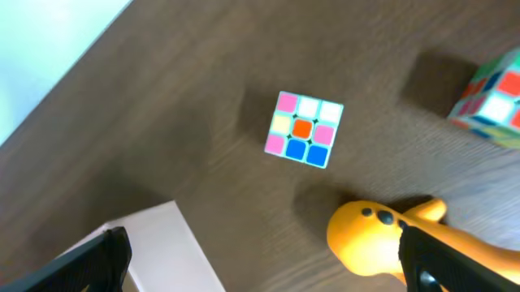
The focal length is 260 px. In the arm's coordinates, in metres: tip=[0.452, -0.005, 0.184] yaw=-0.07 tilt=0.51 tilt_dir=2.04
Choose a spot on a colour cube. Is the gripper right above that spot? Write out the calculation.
Colour cube: at (307, 116)
Going straight down, the gripper lands at: (308, 178)
Error right in the image ≈ 0.005 m
Error up in the image ≈ 0.059 m
Image right, in the arm's axes = (cos(yaw), sin(yaw)) = (cos(-0.07), sin(-0.07)) = (0.998, -0.070)
Image up, in the arm's axes = (-sin(yaw), cos(yaw)) = (0.070, 0.998)
Move = error right · image right + error up · image up = 0.005 · (0.998, -0.070) + 0.059 · (0.070, 0.998) = (0.009, 0.059) m
Target = tip + move = (0.452, -0.005) + (0.009, 0.059) = (0.461, 0.054) m
Distance to move = √(0.009² + 0.059²) = 0.060 m
Lined up (within 0.02 m)? 0.060 ≥ 0.02, so no
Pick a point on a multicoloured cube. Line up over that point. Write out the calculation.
Multicoloured cube: at (486, 109)
Going straight down, the gripper lands at: (308, 178)
Error right in the image ≈ 0.134 m
Error up in the image ≈ 0.061 m
Image right, in the arm's axes = (cos(yaw), sin(yaw)) = (cos(-0.07), sin(-0.07)) = (0.998, -0.070)
Image up, in the arm's axes = (-sin(yaw), cos(yaw)) = (0.070, 0.998)
Move = error right · image right + error up · image up = 0.134 · (0.998, -0.070) + 0.061 · (0.070, 0.998) = (0.138, 0.051) m
Target = tip + move = (0.452, -0.005) + (0.138, 0.051) = (0.590, 0.046) m
Distance to move = √(0.138² + 0.051²) = 0.147 m
Already lined up (within 0.02 m)? 0.147 ≥ 0.02, so no
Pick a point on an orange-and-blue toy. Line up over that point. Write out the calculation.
Orange-and-blue toy: at (367, 225)
Going straight down, the gripper lands at: (308, 178)
Error right in the image ≈ 0.052 m
Error up in the image ≈ -0.028 m
Image right, in the arm's axes = (cos(yaw), sin(yaw)) = (cos(-0.07), sin(-0.07)) = (0.998, -0.070)
Image up, in the arm's axes = (-sin(yaw), cos(yaw)) = (0.070, 0.998)
Move = error right · image right + error up · image up = 0.052 · (0.998, -0.070) + (-0.028) · (0.070, 0.998) = (0.050, -0.032) m
Target = tip + move = (0.452, -0.005) + (0.050, -0.032) = (0.502, -0.037) m
Distance to move = √(0.050² + (-0.032)²) = 0.059 m
Already lined up (within 0.02 m)? 0.059 ≥ 0.02, so no
